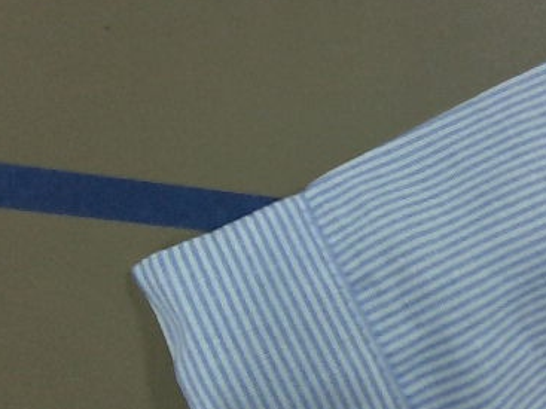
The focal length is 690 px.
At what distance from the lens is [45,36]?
16.2 cm

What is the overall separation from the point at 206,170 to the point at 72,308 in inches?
1.74

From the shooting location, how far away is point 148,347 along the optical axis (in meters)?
0.161

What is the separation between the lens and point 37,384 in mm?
157

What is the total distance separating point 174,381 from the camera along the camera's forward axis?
0.529 ft

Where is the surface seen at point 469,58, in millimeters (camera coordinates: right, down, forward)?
(50, -37, 177)

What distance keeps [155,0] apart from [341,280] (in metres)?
0.079

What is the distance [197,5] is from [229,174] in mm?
41

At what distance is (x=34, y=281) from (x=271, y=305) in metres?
0.054

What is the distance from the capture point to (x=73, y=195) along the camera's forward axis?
161 mm

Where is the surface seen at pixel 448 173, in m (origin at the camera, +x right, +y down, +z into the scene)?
(0.043, -0.008, 0.168)

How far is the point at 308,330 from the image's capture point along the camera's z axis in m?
0.157

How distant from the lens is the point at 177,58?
16.6 cm

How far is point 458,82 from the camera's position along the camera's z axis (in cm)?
17.6

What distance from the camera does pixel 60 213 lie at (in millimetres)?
160

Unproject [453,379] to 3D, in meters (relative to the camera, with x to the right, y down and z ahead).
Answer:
(0.041, 0.040, 0.155)

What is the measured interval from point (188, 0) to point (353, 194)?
0.061 m

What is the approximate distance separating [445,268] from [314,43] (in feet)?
0.207
